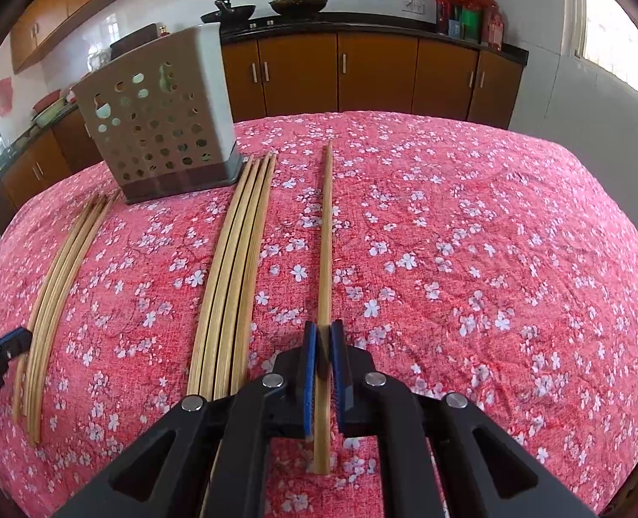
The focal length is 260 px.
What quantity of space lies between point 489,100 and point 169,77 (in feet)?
5.717

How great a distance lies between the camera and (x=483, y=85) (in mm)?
1058

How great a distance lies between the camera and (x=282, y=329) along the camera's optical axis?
0.132 m

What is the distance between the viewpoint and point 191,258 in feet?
0.536

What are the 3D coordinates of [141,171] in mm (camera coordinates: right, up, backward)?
(-166, 82, -193)

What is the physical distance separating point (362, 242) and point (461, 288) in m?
0.069

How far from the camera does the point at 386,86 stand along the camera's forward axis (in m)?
1.139

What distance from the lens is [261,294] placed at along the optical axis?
0.480 ft

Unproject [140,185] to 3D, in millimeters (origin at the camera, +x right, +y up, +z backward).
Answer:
(-173, 72, -205)

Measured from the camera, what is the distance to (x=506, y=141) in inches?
11.77

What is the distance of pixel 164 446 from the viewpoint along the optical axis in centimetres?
4.7

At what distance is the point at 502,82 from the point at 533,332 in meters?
1.739

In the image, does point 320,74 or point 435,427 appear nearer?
point 435,427

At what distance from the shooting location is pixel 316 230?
0.578 ft

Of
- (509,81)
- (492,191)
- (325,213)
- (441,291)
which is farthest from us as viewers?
(509,81)

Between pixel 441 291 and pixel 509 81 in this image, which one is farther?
pixel 509 81

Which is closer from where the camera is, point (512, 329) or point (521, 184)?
point (512, 329)

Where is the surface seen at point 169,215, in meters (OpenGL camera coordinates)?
(-0.126, 0.037, -0.194)

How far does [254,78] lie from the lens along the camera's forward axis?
1.058 meters

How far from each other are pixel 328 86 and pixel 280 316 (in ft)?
4.448

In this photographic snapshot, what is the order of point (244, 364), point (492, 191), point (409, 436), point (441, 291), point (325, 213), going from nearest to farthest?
point (409, 436)
point (244, 364)
point (441, 291)
point (325, 213)
point (492, 191)

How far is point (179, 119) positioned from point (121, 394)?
196mm

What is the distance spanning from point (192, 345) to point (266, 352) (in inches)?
1.68
